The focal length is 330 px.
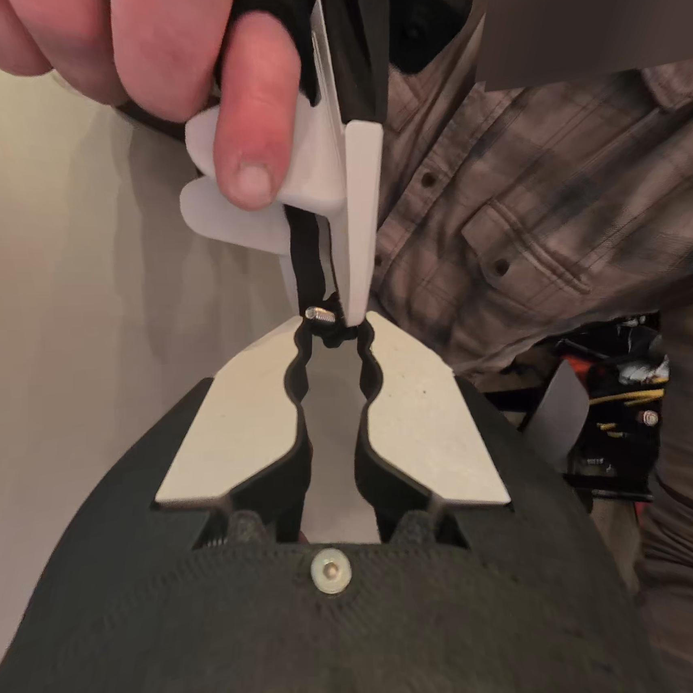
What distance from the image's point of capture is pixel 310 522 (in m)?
0.30

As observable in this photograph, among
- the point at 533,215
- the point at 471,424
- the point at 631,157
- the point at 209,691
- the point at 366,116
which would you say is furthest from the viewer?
the point at 533,215

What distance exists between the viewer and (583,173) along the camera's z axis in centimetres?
23.7

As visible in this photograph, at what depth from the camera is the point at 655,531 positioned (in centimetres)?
23.4

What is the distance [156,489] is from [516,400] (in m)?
0.68

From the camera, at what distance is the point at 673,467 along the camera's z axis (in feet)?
0.76

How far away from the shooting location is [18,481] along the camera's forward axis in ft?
0.66

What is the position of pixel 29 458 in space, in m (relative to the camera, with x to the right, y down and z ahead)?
(-0.209, 0.073, 0.205)

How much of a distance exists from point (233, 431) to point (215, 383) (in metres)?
0.02

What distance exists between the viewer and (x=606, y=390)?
62.02 inches

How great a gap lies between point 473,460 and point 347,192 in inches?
3.30

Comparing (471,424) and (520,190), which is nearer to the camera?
(471,424)

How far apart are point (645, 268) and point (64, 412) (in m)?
0.42

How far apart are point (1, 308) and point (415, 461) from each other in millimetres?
297

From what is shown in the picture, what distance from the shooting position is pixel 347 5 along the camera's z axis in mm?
94

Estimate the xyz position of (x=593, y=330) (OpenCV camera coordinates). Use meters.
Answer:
(1.404, -0.092, 1.922)

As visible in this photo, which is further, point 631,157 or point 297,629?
point 631,157

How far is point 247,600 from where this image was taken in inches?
1.79

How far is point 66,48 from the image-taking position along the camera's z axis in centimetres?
8.2

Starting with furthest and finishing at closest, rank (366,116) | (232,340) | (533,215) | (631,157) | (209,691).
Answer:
(232,340), (533,215), (631,157), (366,116), (209,691)

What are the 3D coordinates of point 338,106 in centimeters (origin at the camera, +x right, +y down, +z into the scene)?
(-0.3, -7.2, 9.7)

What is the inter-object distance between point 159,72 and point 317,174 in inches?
1.84
